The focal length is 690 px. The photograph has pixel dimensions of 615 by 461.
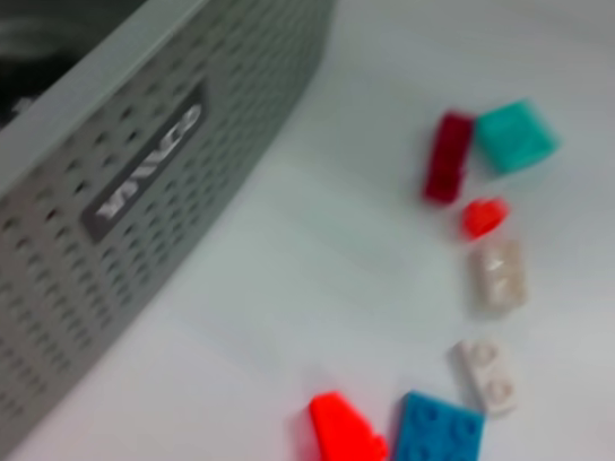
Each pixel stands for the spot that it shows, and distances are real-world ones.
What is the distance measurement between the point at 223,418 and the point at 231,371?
0.75 inches

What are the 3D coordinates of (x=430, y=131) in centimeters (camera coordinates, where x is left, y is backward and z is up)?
(-6.3, -35.1, 5.1)

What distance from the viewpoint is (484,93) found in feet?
1.21

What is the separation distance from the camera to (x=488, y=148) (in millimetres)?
344

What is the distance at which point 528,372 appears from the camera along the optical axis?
297mm

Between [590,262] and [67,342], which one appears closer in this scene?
[67,342]

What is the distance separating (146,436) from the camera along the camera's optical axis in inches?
10.45

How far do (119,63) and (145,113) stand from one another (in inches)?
1.14

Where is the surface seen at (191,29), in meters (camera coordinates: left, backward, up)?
(0.031, -0.184, 0.053)

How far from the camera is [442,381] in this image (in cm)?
29.0

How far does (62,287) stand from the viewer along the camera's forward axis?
0.20 m

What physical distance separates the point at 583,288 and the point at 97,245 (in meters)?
0.22

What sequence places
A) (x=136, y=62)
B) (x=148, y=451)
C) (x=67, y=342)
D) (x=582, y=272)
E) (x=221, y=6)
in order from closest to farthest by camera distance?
(x=136, y=62), (x=221, y=6), (x=67, y=342), (x=148, y=451), (x=582, y=272)

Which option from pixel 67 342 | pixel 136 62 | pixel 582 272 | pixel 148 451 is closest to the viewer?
pixel 136 62

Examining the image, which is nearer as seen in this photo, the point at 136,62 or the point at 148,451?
the point at 136,62

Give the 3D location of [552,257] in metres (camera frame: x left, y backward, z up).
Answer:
(-0.115, -0.325, -0.012)

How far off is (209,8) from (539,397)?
0.21 metres

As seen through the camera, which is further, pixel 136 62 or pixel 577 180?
pixel 577 180

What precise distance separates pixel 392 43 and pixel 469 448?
0.707ft

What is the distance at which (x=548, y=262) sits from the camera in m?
0.32

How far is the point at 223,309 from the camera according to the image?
292mm

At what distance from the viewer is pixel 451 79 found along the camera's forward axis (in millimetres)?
369

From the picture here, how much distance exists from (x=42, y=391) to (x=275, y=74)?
14.3 centimetres
